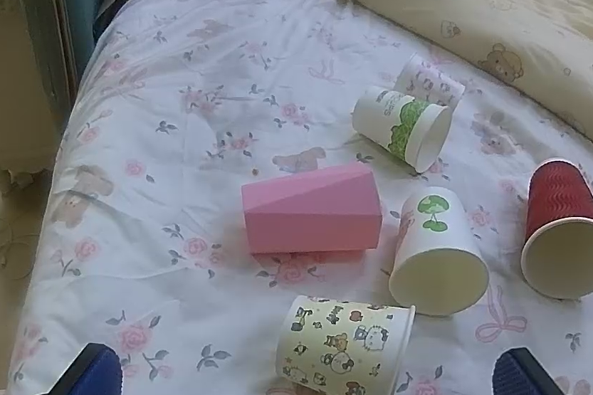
(1) Sliding the red cup at (564,228) straight sideways in the image until it meets the green-banded cup at (398,122), which direction would it travel: left or right?
Solution: left
(2) To stop the green motif from being pushed sideways into the red cup at (564,228), which side of the green motif should a stopper go on, left or right, as the camera sees it?
Solution: right
(3) To drop the green motif out of the shot soonest, which way should the camera pan, right or left?
Solution: left
